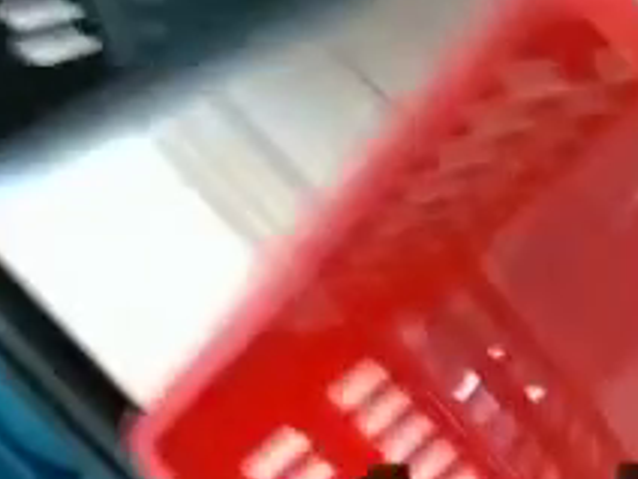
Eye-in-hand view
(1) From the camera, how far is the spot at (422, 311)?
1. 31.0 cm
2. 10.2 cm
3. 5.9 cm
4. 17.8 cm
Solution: 4. 17.8 cm
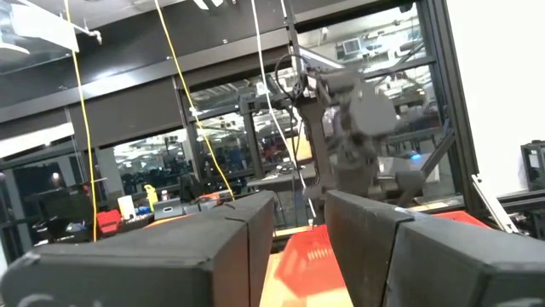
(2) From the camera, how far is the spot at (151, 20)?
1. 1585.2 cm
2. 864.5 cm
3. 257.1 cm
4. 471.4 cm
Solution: 3. 257.1 cm
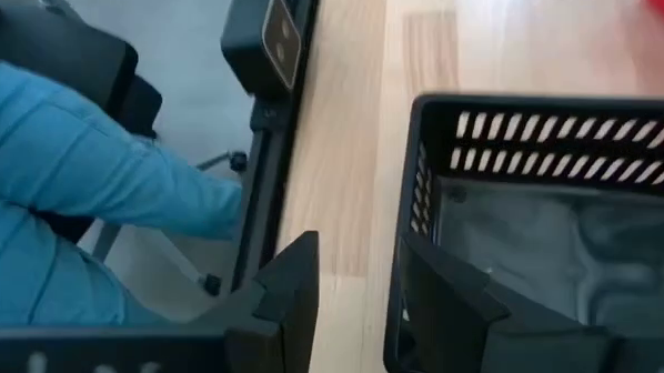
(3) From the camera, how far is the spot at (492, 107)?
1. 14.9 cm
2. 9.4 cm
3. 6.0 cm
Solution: 1. 14.9 cm
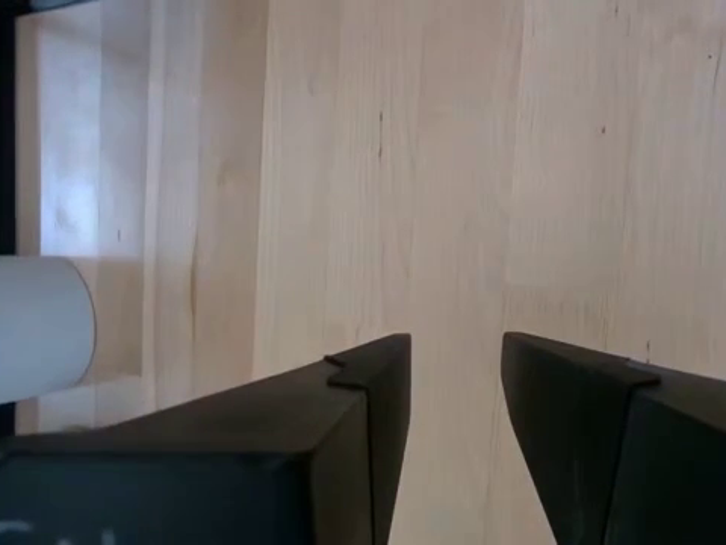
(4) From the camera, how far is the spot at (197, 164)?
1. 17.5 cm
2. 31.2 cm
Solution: 2. 31.2 cm
